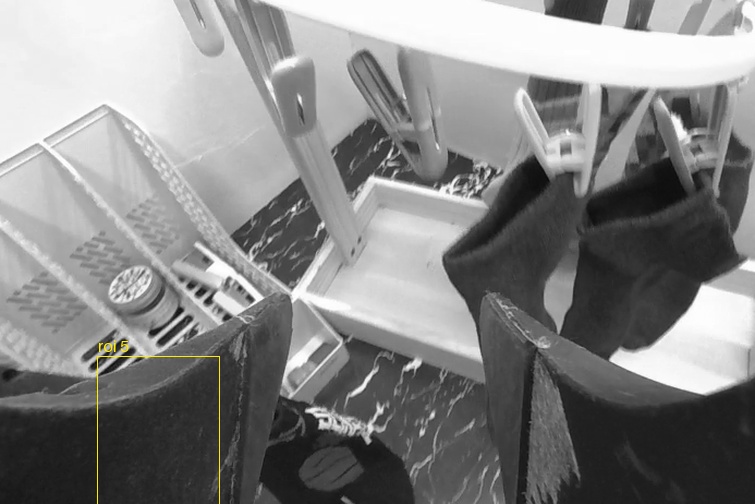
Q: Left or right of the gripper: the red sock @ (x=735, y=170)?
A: right
